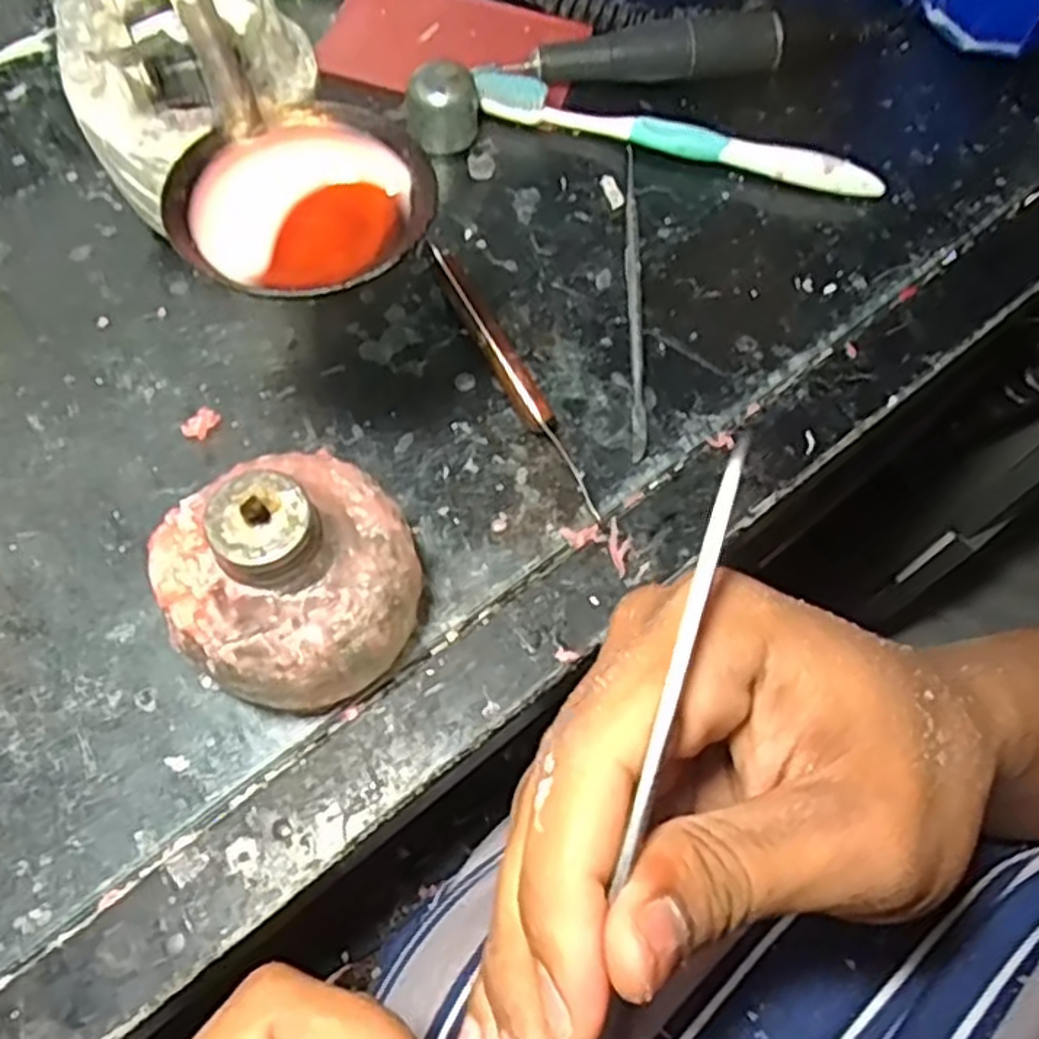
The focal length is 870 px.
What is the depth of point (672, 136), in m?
0.384
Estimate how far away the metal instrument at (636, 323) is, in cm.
35.6
